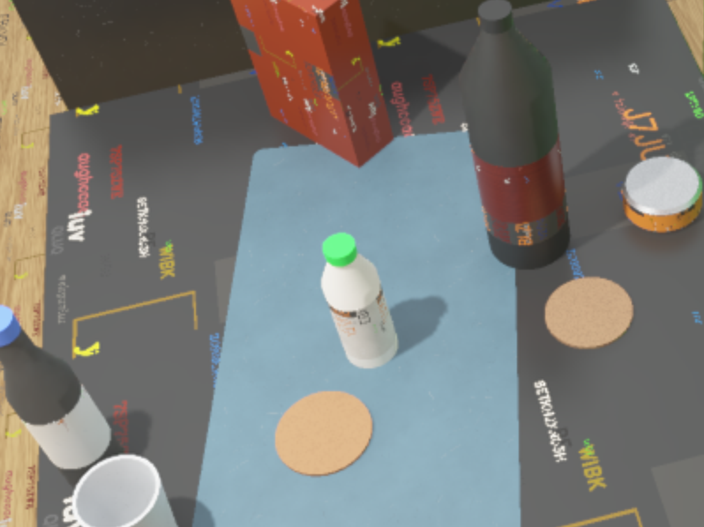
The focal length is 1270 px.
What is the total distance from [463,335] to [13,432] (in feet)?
4.43

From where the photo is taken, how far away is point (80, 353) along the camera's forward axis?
4.517ft

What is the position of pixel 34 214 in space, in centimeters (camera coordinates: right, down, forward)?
(-65.8, -10.4, 277.3)

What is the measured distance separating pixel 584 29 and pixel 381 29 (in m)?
0.31

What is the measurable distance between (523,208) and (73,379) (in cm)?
45.2

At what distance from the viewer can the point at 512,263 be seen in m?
1.32

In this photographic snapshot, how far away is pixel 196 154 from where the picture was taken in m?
1.54

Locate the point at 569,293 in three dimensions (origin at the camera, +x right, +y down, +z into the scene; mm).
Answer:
(222, 31, 1287)

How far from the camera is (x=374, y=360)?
1274 mm

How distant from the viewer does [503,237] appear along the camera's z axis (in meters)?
1.29

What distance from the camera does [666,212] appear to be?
50.87 inches

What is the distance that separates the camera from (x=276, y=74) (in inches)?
57.96

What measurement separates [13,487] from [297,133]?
1.10 metres

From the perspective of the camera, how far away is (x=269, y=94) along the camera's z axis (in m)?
1.52
